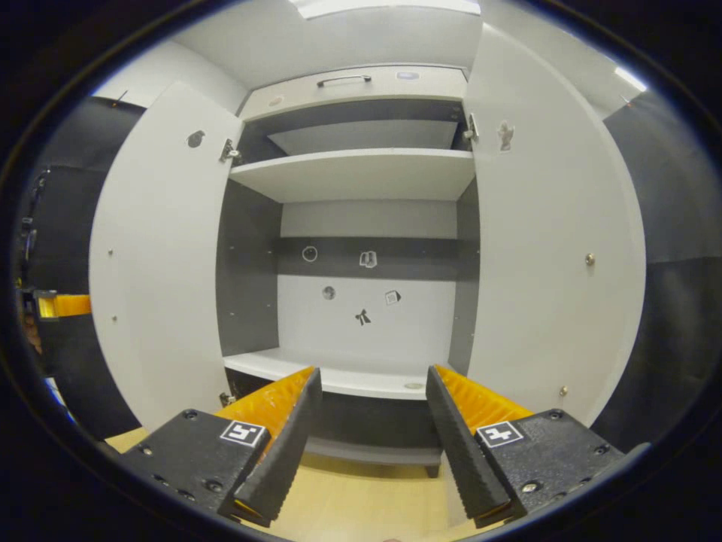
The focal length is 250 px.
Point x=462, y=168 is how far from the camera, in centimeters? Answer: 37.2cm.
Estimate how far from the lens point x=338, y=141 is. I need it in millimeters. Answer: 558mm.
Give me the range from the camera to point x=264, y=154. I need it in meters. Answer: 0.525m.
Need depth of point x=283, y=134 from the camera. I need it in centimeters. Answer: 50.6cm.
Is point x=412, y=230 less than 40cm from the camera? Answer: Nope.
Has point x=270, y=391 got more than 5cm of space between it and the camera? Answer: Yep.
